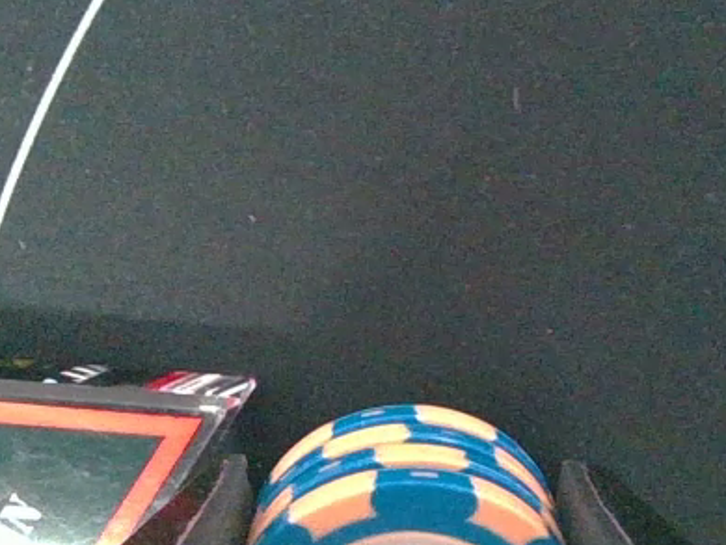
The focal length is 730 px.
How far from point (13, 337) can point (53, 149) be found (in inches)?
1.03

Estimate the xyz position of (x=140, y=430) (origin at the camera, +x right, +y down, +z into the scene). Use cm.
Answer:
(-2.7, 1.9, 9.0)

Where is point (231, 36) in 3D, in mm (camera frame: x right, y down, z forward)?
(-17, -30, 91)

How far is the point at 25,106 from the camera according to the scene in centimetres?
9.4

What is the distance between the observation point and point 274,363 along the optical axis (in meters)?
0.098

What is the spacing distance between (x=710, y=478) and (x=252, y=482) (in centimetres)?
6.1

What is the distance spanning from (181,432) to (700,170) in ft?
0.237

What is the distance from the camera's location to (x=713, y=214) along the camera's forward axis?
0.091 meters

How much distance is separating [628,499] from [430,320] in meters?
0.032

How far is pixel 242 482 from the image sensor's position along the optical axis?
0.296ft

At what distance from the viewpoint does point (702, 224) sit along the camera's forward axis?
0.299ft

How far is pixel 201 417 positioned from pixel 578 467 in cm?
4.6

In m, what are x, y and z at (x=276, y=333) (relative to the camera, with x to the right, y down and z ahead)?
(-0.011, 0.008, 0.097)

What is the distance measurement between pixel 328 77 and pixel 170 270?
33 millimetres

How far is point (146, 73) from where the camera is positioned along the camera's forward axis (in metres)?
0.093

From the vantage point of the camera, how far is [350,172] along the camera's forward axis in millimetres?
93

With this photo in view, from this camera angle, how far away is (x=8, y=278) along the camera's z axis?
0.098 metres

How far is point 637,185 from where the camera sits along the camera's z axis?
91 millimetres
